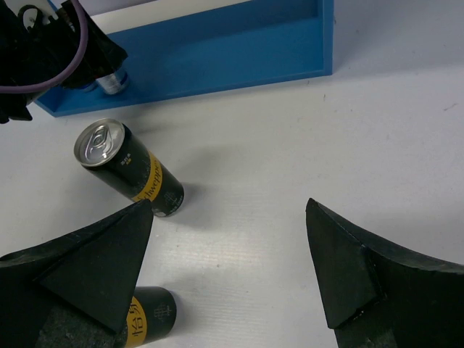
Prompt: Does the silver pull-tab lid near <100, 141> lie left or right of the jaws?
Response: The silver pull-tab lid near <100, 141>? left.

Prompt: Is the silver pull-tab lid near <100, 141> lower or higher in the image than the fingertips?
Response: In the image, the silver pull-tab lid near <100, 141> appears higher than the fingertips.

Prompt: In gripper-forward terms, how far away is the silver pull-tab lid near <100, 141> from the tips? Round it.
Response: Still 11 cm.

